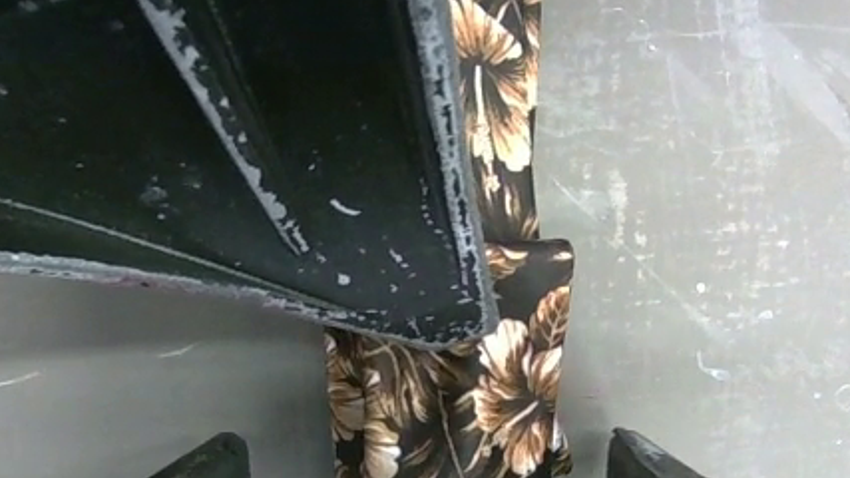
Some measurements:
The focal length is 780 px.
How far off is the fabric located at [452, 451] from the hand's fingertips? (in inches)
Approx. 0.5 inches
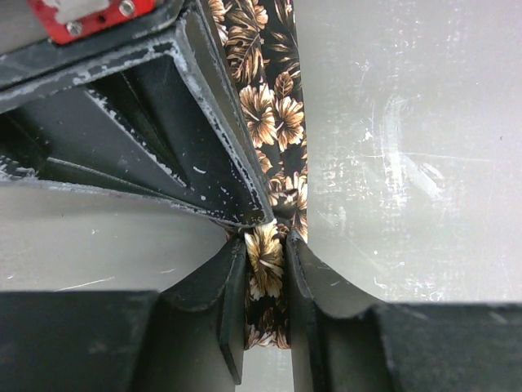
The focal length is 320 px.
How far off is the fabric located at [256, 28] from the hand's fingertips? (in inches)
Approx. 3.5 inches
